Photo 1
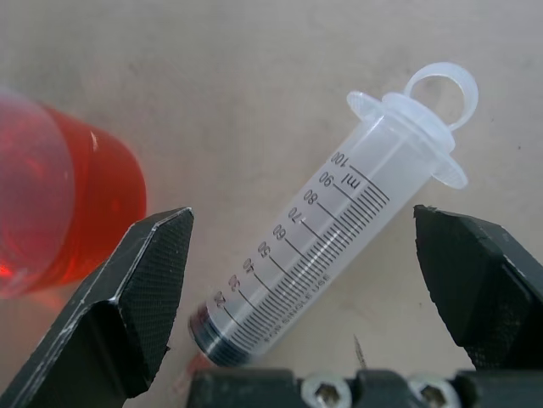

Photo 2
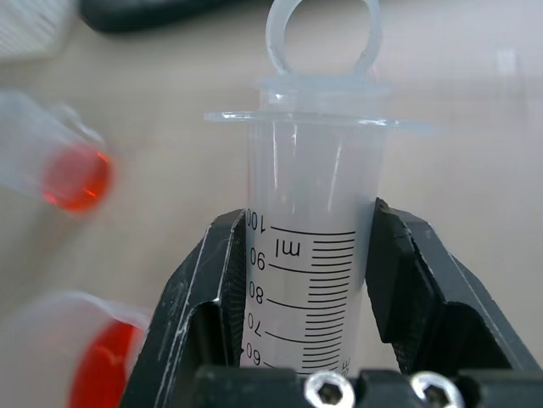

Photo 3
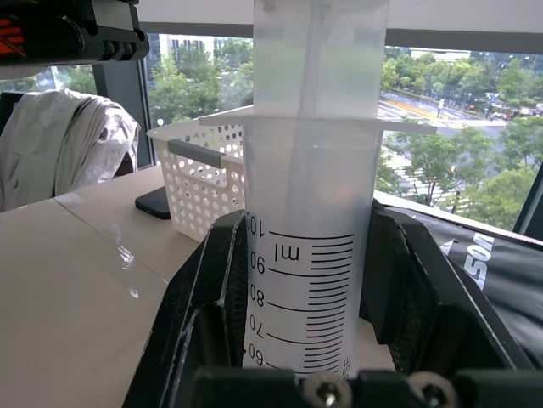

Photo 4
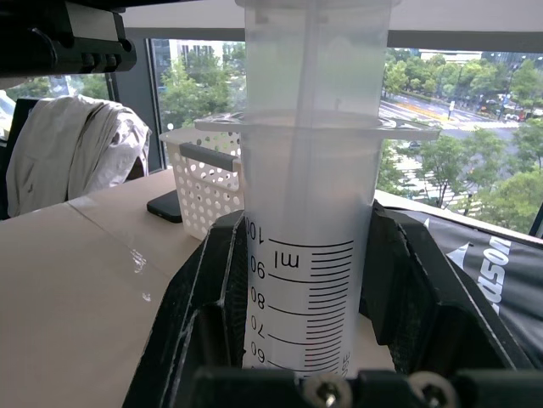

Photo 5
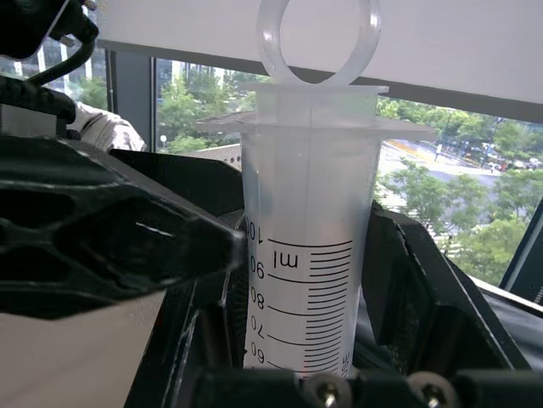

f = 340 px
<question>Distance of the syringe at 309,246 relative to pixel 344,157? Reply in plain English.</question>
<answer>distance from pixel 344,157 to the syringe at 309,246 is roughly 0.02 metres</answer>
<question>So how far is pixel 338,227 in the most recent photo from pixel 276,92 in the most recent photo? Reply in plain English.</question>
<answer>Straight-line distance, pixel 338,227 in the most recent photo to pixel 276,92 in the most recent photo: 0.03 metres.</answer>
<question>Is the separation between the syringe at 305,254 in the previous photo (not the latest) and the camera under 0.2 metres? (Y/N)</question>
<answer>Y</answer>
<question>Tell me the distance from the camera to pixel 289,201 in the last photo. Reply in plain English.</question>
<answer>As far as I can tell, pixel 289,201 in the last photo is 0.08 metres from the camera.</answer>
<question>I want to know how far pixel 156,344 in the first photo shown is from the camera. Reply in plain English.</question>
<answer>Pixel 156,344 in the first photo shown sits 0.07 metres from the camera.</answer>
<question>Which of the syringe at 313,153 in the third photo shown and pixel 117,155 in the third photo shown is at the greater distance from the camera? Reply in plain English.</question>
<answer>Ranking the syringe at 313,153 in the third photo shown and pixel 117,155 in the third photo shown by depth, the farther comes out as pixel 117,155 in the third photo shown.</answer>
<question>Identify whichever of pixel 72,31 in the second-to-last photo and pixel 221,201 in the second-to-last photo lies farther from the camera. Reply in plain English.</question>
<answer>Of the two, pixel 72,31 in the second-to-last photo and pixel 221,201 in the second-to-last photo, the farther is pixel 221,201 in the second-to-last photo.</answer>
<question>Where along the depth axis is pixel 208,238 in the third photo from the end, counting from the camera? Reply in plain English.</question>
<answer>Pixel 208,238 in the third photo from the end lies at roughly 0.08 metres from the camera.</answer>
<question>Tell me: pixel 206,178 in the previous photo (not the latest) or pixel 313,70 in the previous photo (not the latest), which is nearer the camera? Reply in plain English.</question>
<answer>Looking at pixel 206,178 in the previous photo (not the latest) and pixel 313,70 in the previous photo (not the latest), what sits nearer the lens is pixel 313,70 in the previous photo (not the latest).</answer>
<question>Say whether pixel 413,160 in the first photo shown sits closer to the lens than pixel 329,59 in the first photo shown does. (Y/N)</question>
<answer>Y</answer>
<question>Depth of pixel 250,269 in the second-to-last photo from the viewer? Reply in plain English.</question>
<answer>Relative to the camera, pixel 250,269 in the second-to-last photo sits at a depth of 0.09 metres.</answer>
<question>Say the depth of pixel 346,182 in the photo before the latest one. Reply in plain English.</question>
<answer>Relative to the camera, pixel 346,182 in the photo before the latest one sits at a depth of 0.08 metres.</answer>
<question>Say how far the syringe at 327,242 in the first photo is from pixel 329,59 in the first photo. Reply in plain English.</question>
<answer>Measured point to point, the syringe at 327,242 in the first photo and pixel 329,59 in the first photo are 0.09 metres apart.</answer>
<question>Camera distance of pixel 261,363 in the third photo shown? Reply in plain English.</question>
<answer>Along the camera's viewing axis, pixel 261,363 in the third photo shown is 0.10 metres out.</answer>
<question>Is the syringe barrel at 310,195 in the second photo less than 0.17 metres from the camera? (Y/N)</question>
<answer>Y</answer>
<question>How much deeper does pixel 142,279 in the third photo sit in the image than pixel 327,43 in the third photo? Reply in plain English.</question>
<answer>Seen from the camera, pixel 142,279 in the third photo lies further off than pixel 327,43 in the third photo by about 0.26 metres.</answer>
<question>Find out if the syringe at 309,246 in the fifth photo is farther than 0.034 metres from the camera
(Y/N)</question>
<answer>Y</answer>
